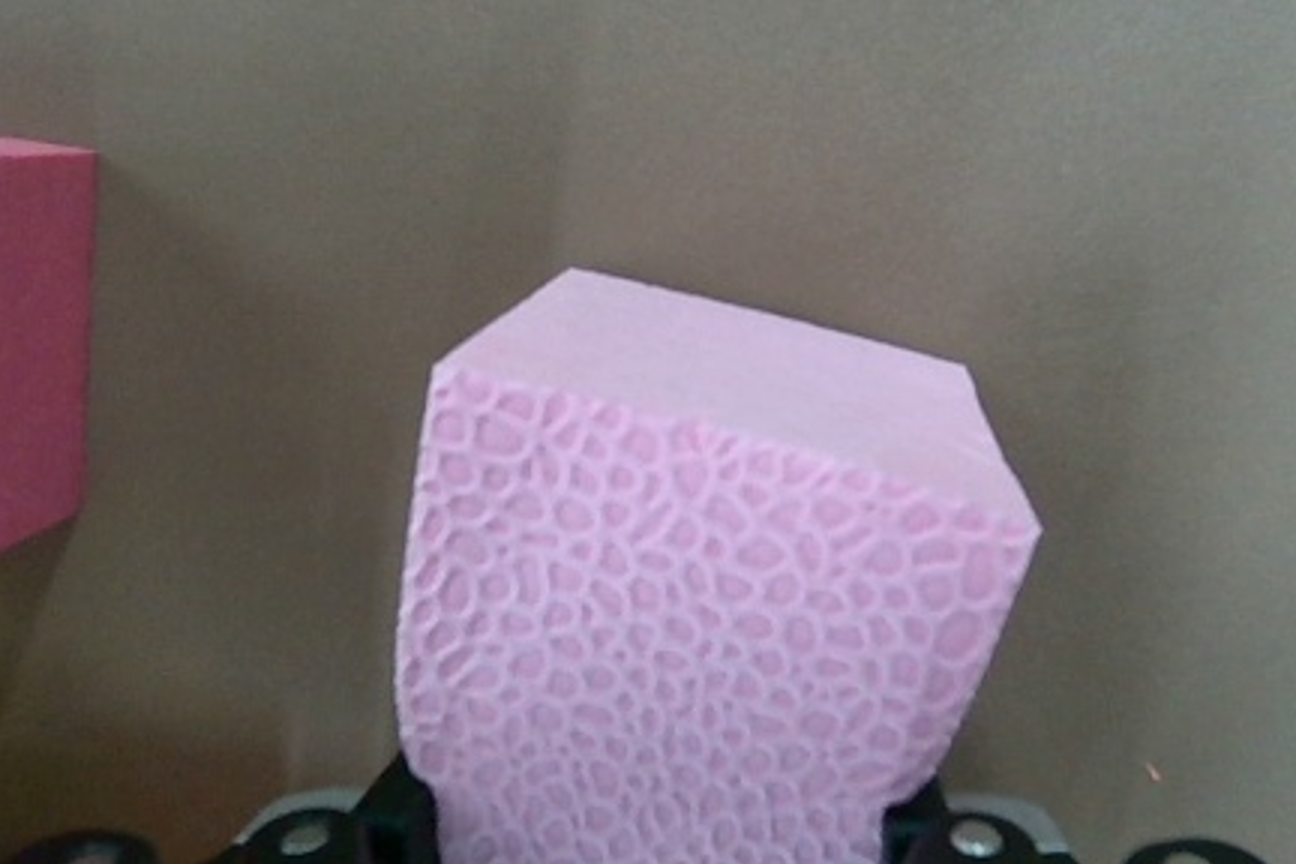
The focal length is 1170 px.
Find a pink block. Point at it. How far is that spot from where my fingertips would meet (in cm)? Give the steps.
Where the fingertips would meet: at (674, 779), depth ≈ 16.4 cm
Pink block: at (721, 538), depth ≈ 11.7 cm
Ahead = object depth − fingertip depth = 11.7 − 16.4 = -4.7 cm
Right of the fingertips ≈ 0.8 cm
Down from the fingertips ≈ -4.2 cm
Straight-line distance = √(ahead² + right² + down²) = √((-4.7)² + 0.8² + (-4.2)²) = 6.4 cm
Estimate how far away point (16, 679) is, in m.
0.196
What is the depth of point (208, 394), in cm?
18.4
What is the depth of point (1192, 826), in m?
0.185
